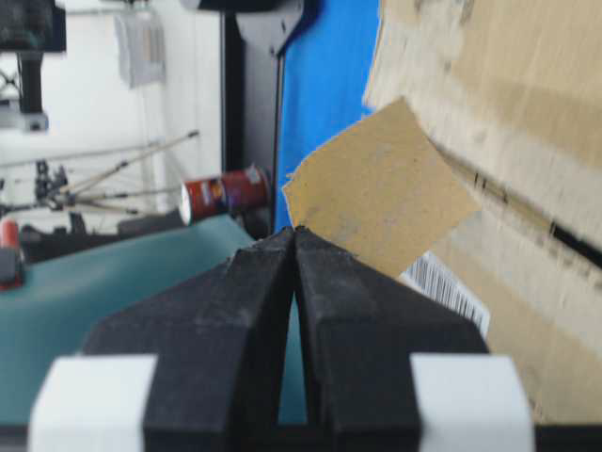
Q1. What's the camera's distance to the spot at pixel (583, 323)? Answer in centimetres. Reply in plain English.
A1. The spot at pixel (583, 323) has a depth from the camera of 16.4 cm.

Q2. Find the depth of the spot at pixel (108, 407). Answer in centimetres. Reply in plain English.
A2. As far as I can tell, the spot at pixel (108, 407) is 6.1 cm from the camera.

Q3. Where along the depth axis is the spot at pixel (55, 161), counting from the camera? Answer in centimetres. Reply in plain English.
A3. Looking through the camera, the spot at pixel (55, 161) is about 362.7 cm away.

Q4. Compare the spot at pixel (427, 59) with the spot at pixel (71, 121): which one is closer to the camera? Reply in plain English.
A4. The nearer to the camera, of the spot at pixel (427, 59) and the spot at pixel (71, 121), is the spot at pixel (427, 59).

